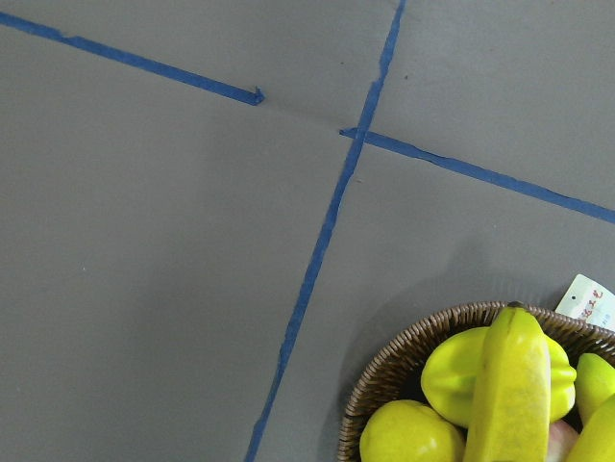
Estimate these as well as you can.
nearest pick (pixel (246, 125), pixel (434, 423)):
pixel (434, 423)
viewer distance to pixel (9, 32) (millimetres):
379
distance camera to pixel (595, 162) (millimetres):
367
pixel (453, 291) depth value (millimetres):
366
